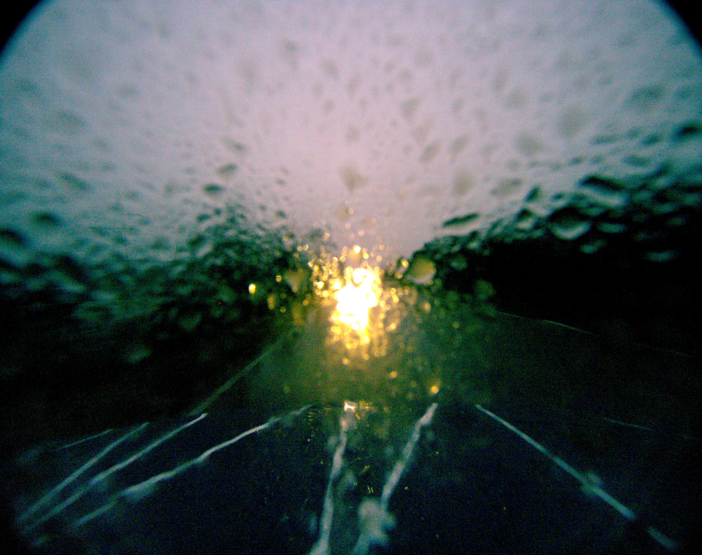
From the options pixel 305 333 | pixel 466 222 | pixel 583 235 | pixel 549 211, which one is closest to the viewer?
pixel 305 333

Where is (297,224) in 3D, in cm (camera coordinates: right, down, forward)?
(-546, -557, 2470)

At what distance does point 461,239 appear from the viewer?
25725mm

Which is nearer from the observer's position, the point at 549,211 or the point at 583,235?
the point at 583,235

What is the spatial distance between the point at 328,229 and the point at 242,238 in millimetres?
48584

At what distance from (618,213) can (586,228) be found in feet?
5.14

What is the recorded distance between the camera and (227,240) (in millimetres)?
15630

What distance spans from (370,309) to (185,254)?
10.7m

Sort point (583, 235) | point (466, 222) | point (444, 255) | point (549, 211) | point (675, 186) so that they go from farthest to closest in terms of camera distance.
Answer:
point (444, 255) → point (466, 222) → point (549, 211) → point (583, 235) → point (675, 186)

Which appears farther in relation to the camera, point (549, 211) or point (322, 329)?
point (549, 211)

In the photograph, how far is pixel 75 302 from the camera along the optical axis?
19.2 metres

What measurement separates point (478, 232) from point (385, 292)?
1118 centimetres

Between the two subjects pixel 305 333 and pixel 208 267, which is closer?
pixel 305 333

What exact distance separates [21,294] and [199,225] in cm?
1333

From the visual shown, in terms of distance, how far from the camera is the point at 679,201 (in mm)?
8633

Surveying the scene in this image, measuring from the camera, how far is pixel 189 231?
12.5 meters

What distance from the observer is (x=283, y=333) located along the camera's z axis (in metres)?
7.84

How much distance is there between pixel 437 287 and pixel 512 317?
1993 cm

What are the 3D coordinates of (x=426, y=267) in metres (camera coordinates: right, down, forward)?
(11.19, -1.91, 37.37)

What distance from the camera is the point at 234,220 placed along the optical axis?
48.0 ft

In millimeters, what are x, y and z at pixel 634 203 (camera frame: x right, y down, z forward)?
(10983, -2979, 9587)

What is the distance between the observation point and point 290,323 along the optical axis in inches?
380

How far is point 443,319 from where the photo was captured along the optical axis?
9.37 m
